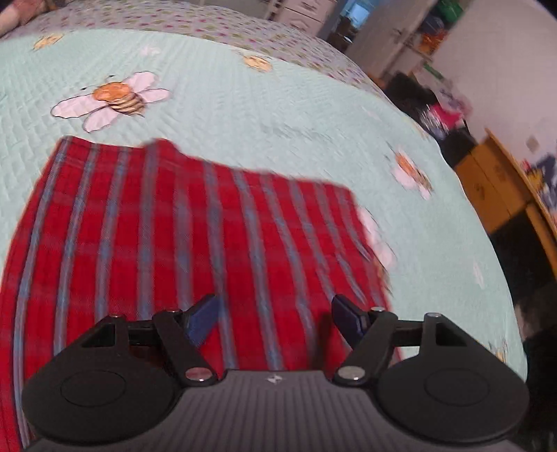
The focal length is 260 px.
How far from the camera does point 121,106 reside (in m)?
0.273

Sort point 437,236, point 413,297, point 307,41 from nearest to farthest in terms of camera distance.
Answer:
point 413,297 → point 437,236 → point 307,41

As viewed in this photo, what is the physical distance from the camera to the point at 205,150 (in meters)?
0.286

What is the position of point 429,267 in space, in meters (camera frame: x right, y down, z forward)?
(0.231, 0.048, 0.330)

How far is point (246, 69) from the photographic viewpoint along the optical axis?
481mm

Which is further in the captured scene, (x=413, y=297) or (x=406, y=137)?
(x=406, y=137)

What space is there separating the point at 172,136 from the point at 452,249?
0.487 metres

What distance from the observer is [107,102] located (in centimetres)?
26.8

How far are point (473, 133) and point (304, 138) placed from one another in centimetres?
176.8

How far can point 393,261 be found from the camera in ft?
0.994

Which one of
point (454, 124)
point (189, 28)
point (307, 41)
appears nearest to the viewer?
point (189, 28)

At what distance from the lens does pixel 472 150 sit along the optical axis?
0.993 metres

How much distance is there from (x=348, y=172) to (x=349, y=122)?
0.674 feet

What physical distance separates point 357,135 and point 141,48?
0.503 meters

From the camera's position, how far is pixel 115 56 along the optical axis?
0.346 m

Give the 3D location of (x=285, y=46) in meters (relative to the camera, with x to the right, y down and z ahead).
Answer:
(0.049, -0.682, 0.751)

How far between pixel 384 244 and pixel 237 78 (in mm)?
401

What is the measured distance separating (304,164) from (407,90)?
150.2 centimetres

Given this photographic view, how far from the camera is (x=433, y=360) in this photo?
2.21 inches

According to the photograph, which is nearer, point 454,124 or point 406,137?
point 406,137

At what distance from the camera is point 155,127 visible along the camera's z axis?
0.903ft

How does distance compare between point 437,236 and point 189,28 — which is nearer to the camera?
point 437,236

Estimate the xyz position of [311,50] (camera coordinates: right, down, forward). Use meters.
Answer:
(0.159, -0.755, 0.850)
